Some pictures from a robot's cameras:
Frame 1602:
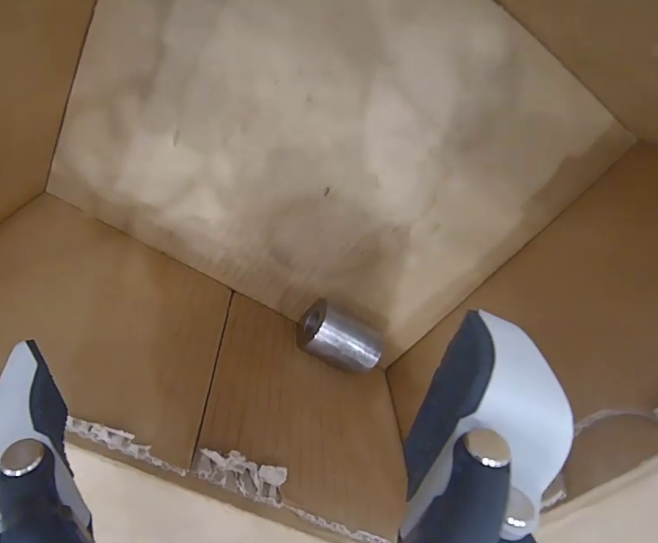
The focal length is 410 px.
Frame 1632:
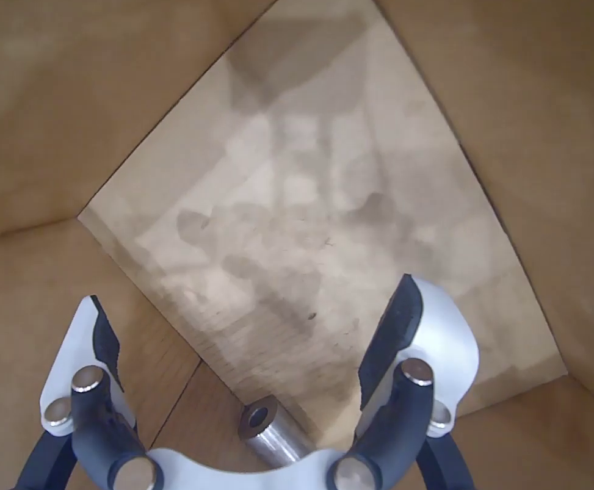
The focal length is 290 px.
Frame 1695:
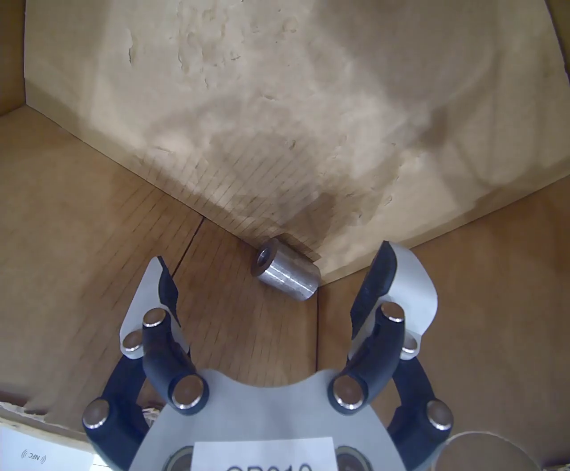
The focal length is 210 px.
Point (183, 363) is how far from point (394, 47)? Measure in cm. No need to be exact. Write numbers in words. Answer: seventeen centimetres
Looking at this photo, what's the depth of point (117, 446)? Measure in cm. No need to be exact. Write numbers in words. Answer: six centimetres
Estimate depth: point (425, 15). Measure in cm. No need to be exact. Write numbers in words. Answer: nine centimetres
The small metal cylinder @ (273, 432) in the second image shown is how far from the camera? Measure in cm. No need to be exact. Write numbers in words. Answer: twenty centimetres
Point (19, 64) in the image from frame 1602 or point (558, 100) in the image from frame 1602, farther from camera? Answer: point (558, 100) in the image from frame 1602
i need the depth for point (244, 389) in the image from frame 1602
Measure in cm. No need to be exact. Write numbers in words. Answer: twenty-three centimetres
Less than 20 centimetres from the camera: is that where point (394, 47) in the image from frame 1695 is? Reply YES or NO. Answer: YES
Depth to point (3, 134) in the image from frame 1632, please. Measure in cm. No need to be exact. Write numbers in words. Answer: ten centimetres
